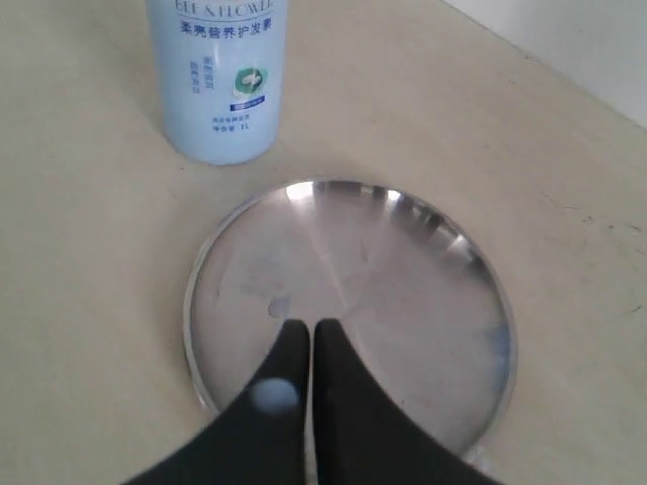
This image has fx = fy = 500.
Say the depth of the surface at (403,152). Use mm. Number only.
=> 412
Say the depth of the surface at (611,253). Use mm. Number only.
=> 375
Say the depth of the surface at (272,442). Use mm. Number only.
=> 68
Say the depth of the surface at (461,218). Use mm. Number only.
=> 377
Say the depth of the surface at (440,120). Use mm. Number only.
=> 443
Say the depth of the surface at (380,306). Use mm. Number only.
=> 317
